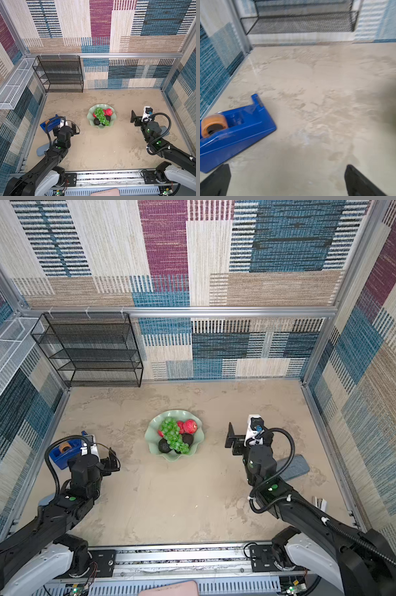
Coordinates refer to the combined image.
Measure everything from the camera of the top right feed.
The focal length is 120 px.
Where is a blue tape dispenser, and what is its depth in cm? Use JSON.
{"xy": [225, 133], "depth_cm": 19.0}
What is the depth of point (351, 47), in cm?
40.7
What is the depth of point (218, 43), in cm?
41.6
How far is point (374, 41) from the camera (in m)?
0.435
